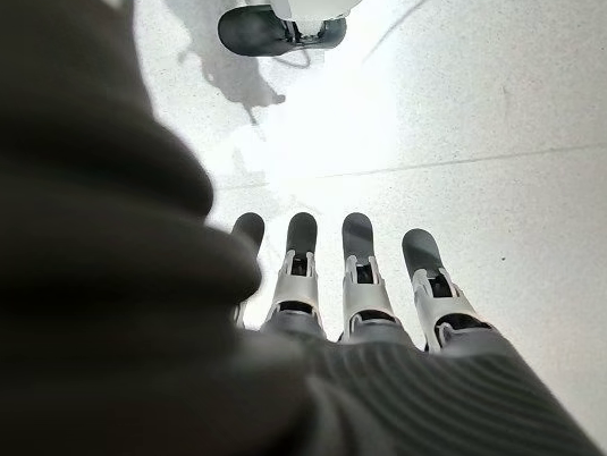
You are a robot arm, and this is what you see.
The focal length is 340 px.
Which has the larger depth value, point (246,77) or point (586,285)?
point (586,285)
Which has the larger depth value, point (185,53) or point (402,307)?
point (402,307)
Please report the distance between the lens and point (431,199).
around 58.4 cm
